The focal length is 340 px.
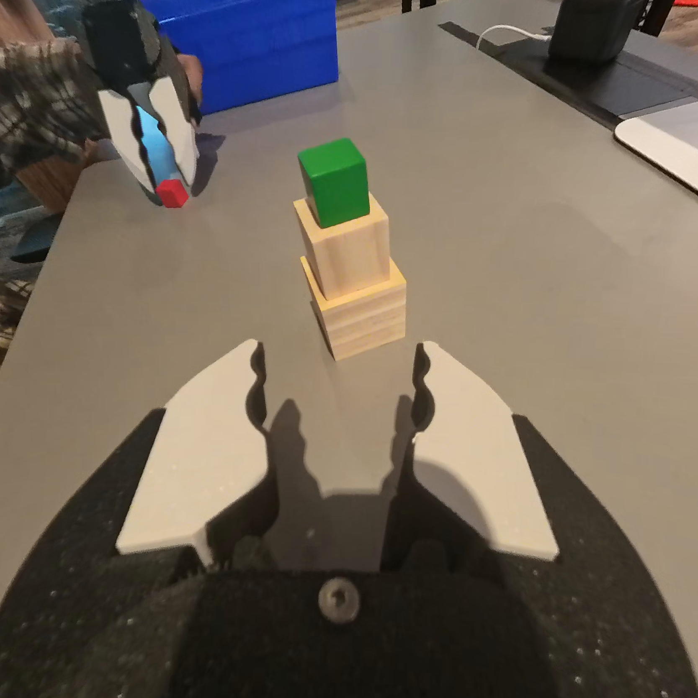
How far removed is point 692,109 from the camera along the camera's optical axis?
34.2 centimetres

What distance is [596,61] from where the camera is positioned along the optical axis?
1.405ft

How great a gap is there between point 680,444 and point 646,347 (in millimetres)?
61

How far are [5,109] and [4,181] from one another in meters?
0.09

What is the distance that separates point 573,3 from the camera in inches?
16.41

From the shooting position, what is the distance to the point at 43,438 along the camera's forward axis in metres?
0.22

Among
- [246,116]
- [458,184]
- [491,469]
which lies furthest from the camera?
[246,116]

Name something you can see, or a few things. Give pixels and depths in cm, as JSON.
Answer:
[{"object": "white board", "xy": [679, 149], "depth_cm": 30.8}, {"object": "green cube", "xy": [335, 181], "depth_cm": 14.8}, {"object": "pale wooden cube", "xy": [346, 248], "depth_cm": 16.8}, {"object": "larger wooden cube", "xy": [359, 310], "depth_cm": 19.6}, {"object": "plaid sleeve", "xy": [5, 109], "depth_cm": 37.9}, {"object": "red cube", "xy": [172, 192], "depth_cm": 35.7}]

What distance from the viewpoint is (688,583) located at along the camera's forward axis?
0.14m

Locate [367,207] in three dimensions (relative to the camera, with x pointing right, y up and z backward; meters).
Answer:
(0.008, 0.065, -0.162)

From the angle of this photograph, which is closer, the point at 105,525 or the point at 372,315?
the point at 105,525

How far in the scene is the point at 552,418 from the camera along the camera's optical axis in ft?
0.61

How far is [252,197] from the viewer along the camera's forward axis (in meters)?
0.36

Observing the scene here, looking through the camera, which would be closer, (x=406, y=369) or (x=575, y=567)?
(x=575, y=567)

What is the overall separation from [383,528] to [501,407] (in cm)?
10.5

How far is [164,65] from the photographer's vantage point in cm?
33.6

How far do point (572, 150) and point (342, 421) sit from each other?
1.125 ft

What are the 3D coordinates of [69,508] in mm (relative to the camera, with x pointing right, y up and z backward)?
(-54, -31, -62)
